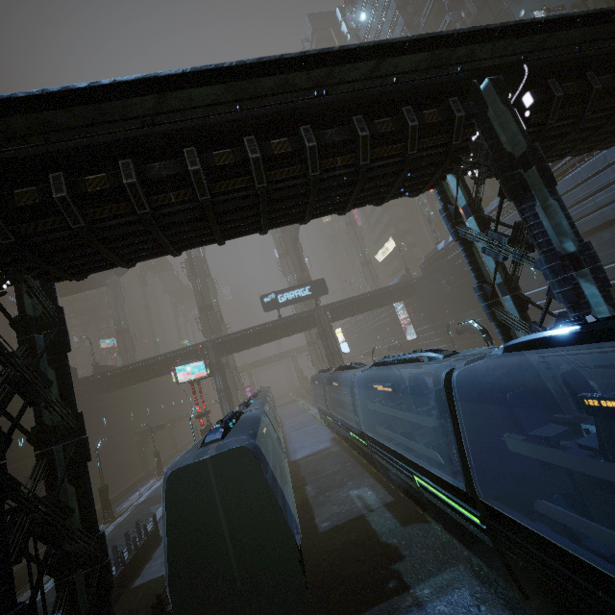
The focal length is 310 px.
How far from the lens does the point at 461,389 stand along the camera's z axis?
22.4 ft

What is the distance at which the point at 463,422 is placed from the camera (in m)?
6.65

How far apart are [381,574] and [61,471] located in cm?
987

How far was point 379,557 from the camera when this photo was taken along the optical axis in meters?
10.8

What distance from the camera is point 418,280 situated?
127 ft

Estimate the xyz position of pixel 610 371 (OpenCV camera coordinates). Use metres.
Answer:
(7.09, 1.49, 7.19)

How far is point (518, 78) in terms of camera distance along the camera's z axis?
935cm

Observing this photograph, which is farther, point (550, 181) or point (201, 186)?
point (550, 181)

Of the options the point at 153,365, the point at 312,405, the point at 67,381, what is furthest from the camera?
the point at 312,405

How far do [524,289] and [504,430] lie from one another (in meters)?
22.6

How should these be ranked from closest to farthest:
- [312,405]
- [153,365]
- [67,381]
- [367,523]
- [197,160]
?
[197,160], [67,381], [367,523], [153,365], [312,405]

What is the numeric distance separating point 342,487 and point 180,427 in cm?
4792

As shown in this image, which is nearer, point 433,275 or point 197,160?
point 197,160

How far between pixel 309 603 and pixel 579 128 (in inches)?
578

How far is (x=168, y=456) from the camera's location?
44375 mm

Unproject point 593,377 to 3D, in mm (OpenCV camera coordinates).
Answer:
(7009, 1708, 7539)

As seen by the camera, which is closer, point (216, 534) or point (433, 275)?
point (216, 534)

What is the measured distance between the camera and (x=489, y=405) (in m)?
6.80

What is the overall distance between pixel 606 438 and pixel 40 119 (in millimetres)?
10895

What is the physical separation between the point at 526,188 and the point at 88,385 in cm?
3921

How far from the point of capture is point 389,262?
7231 centimetres

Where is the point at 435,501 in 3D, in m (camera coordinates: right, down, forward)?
(3.69, 5.56, 8.84)

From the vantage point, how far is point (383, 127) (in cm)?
757
